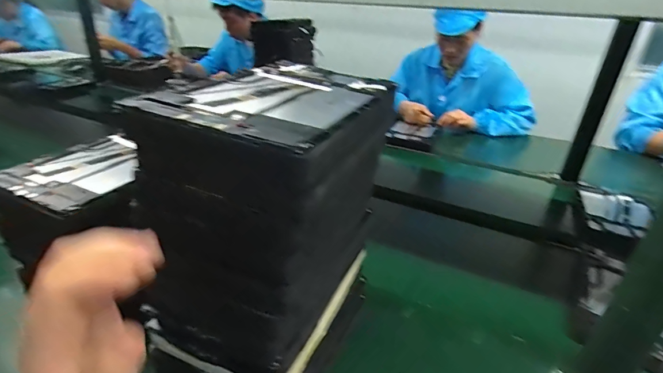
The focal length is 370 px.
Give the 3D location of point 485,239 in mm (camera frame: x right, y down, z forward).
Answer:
(435, 149, 1042)

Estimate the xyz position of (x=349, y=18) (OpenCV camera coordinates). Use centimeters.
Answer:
(7.2, -67.1, 147.0)

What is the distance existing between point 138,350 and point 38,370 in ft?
0.180

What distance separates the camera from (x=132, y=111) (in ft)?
0.833

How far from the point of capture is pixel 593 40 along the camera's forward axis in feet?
5.324

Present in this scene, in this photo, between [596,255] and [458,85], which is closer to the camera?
[596,255]

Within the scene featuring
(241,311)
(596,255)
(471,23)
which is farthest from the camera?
(471,23)

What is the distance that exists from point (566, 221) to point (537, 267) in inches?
5.94

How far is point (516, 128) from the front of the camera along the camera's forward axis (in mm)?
1376

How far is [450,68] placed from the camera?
144.0 cm

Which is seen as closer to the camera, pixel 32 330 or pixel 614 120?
pixel 32 330

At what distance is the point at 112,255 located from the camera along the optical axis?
0.209 metres

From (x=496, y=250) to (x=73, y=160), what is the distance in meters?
0.998

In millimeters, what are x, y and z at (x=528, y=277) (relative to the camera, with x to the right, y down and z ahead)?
(540, 248, 1010)

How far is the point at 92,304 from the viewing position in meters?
0.185

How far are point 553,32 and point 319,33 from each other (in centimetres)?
105.5

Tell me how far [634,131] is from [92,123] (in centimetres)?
192.3

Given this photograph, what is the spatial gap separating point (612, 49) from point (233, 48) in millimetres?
1536

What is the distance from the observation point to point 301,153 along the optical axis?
21.8 centimetres

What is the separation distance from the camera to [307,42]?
1.443m

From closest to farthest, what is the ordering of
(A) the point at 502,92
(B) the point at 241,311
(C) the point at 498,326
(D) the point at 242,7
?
(B) the point at 241,311 < (C) the point at 498,326 < (A) the point at 502,92 < (D) the point at 242,7

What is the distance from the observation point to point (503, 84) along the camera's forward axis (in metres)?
1.445

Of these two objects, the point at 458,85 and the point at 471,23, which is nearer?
the point at 471,23
